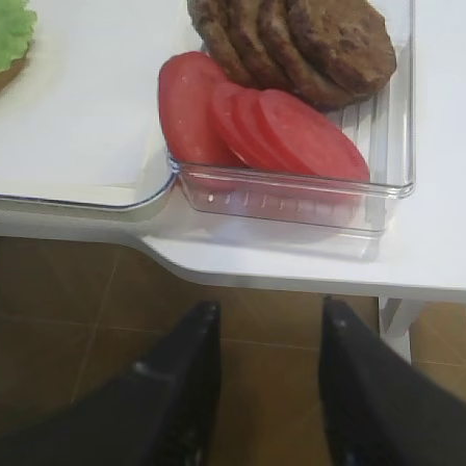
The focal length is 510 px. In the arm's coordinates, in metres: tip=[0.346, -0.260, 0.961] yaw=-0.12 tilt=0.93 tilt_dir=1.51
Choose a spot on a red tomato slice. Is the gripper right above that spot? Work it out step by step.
Red tomato slice: pixel (303, 135)
Going straight down, the gripper lands at: (289, 443)
Error right in the picture ~ 0.012 m
Error up in the picture ~ 0.161 m
Picture right, in the arm's axes = (cos(yaw), sin(yaw)) = (cos(-0.12), sin(-0.12)) = (0.993, -0.120)
Picture up, in the arm's axes = (-sin(yaw), cos(yaw)) = (0.120, 0.993)
Move = error right * picture right + error up * picture up = 0.012 * (0.993, -0.120) + 0.161 * (0.120, 0.993) = (0.031, 0.158) m
Target = tip + move = (0.346, -0.260) + (0.031, 0.158) = (0.377, -0.102) m
Distance to move = sqrt(0.031**2 + 0.158**2) = 0.161 m
Lined up (within 0.02 m)? 0.161 >= 0.02, so no
